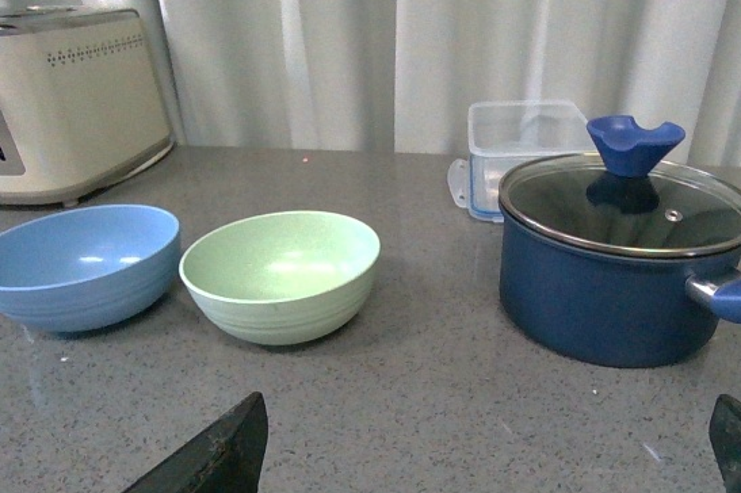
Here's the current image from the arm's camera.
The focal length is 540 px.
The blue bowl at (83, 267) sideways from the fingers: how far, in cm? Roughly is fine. Looks like 29 cm left.
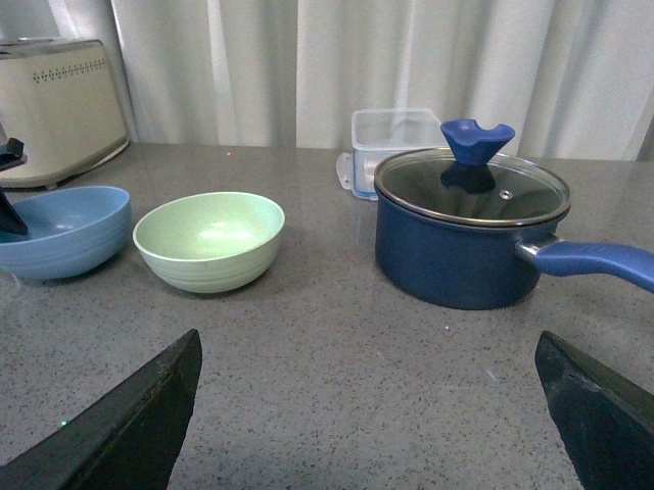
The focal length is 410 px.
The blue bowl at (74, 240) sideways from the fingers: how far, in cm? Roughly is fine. Looks like 22 cm left.
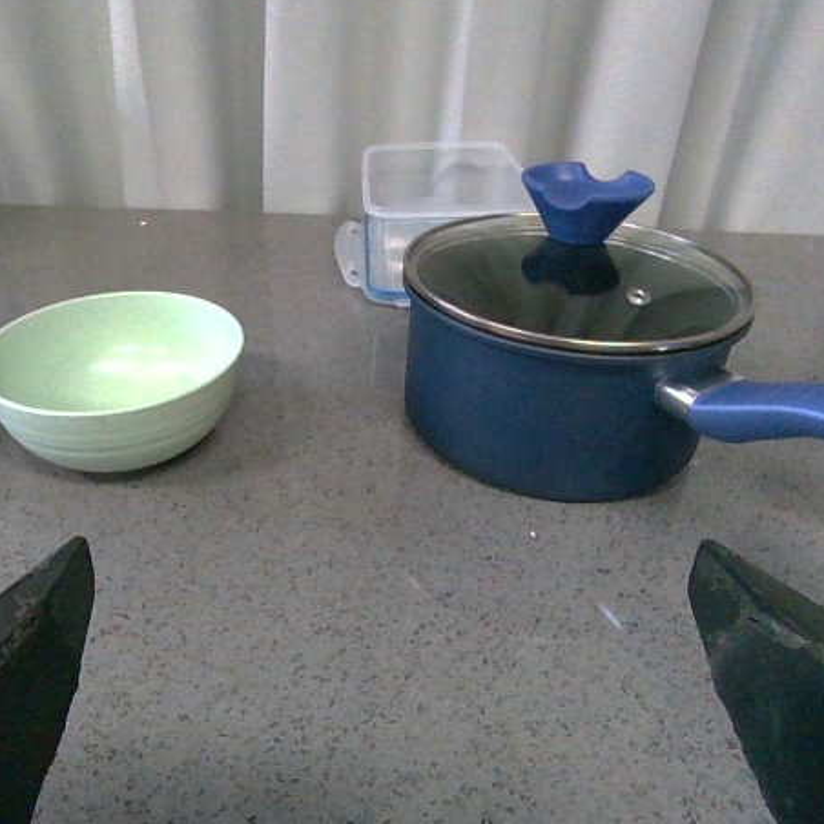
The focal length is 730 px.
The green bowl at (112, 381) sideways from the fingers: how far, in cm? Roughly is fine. Looks like 13 cm left.
